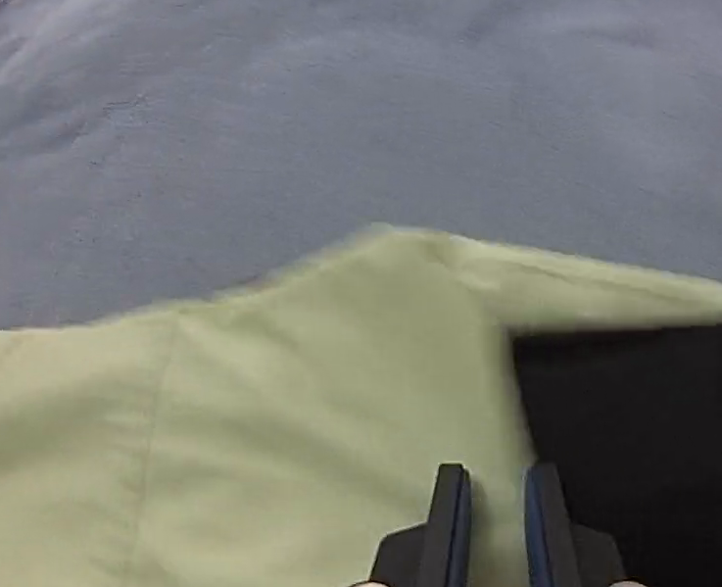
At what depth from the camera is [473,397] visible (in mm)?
121

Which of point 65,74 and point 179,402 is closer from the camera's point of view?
point 179,402

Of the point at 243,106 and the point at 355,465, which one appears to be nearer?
the point at 355,465

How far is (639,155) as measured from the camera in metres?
0.169

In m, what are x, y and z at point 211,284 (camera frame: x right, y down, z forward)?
(-0.051, -0.003, 0.196)

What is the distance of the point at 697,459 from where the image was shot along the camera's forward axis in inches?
3.77

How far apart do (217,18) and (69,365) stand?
252mm

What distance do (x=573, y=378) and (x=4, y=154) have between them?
392mm

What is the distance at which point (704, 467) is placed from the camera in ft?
0.309

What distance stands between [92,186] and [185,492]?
0.190m

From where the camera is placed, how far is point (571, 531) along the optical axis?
0.280 ft

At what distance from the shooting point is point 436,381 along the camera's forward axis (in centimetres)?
12.6

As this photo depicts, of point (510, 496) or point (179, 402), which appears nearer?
point (510, 496)

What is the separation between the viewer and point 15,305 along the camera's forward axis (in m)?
0.236

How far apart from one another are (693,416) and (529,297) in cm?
4.9

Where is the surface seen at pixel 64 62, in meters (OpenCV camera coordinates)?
(-0.246, -0.180, 0.409)

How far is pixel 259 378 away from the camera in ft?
0.467

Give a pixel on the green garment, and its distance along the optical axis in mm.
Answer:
(155, 485), 137 mm
